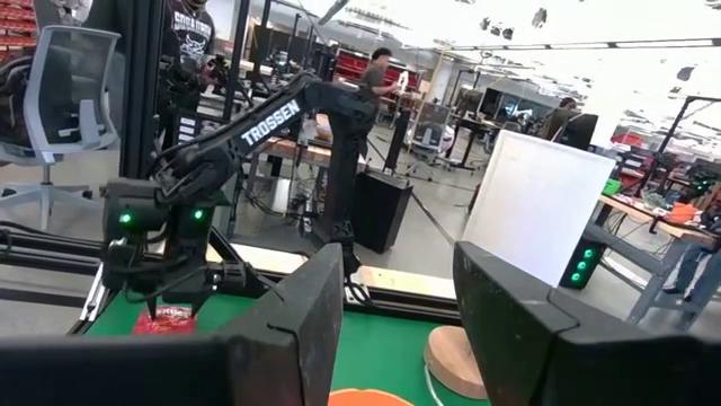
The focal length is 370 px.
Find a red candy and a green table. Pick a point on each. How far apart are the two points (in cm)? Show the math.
Red candy: at (170, 321), depth ≈ 54.7 cm
Green table: at (389, 355), depth ≈ 63.0 cm
Offset across the image ≈ 34.6 cm
Depth offset = 63.0 - 54.7 = 8.3 cm
Distance = sqrt(offset across the image^2 + depth offset^2) = sqrt(34.6^2 + 8.3^2) = 35.6 cm
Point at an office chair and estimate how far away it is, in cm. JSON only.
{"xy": [62, 84], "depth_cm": 176.2}
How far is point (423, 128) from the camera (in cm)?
496.2
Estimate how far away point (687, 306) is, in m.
2.908
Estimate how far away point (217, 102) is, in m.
2.003
